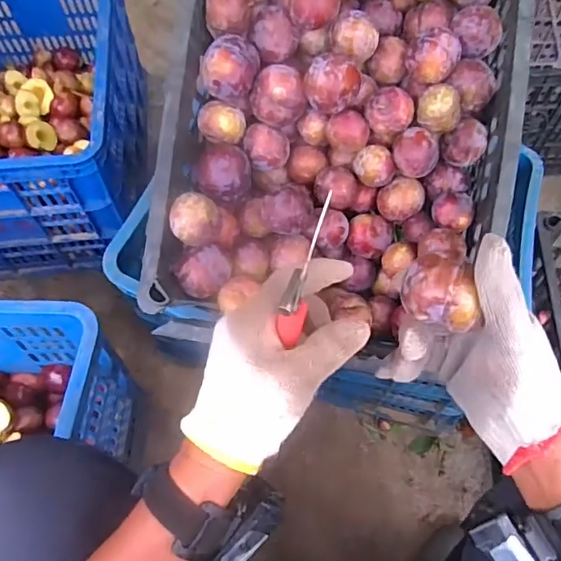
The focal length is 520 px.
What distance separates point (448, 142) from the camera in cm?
59.2

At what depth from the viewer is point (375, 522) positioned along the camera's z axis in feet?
2.427

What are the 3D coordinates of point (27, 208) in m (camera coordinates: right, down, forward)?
(-0.365, -0.108, 0.799)

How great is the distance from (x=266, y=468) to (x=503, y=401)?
47.0 cm

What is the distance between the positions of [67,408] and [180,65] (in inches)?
14.75

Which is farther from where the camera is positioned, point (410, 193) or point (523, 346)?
point (410, 193)

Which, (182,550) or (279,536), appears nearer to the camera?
(182,550)

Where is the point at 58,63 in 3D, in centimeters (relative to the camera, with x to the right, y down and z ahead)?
(-45.9, -45.8, 113.2)

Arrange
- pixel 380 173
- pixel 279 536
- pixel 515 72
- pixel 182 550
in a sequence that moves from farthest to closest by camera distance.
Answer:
pixel 279 536 → pixel 380 173 → pixel 515 72 → pixel 182 550

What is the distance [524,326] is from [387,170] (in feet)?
0.966

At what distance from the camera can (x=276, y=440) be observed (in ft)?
1.112

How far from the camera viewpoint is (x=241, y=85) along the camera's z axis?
1.847 feet

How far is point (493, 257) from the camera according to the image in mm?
322

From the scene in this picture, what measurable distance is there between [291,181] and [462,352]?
1.033ft

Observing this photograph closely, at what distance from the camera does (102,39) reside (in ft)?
2.686

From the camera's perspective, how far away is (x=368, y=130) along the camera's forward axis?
1.884 feet

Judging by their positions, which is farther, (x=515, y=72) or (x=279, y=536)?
(x=279, y=536)

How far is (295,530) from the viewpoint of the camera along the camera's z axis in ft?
2.454

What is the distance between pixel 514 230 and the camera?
67.9cm

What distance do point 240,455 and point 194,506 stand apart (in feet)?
0.130

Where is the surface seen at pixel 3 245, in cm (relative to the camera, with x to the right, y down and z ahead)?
(-44.6, -5.9, 89.7)

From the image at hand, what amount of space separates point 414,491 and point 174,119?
1.909ft

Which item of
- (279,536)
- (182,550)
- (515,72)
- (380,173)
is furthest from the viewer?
(279,536)
